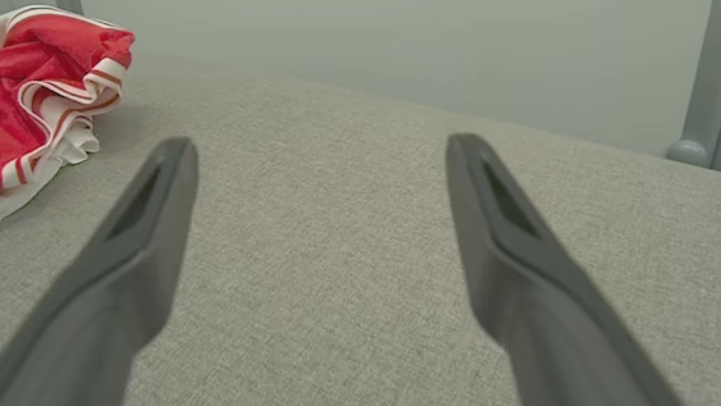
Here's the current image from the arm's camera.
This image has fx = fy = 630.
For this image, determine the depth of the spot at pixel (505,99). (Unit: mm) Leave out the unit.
709
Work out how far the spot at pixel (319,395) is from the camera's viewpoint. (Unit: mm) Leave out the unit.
254
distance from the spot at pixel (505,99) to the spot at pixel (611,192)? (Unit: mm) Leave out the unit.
364
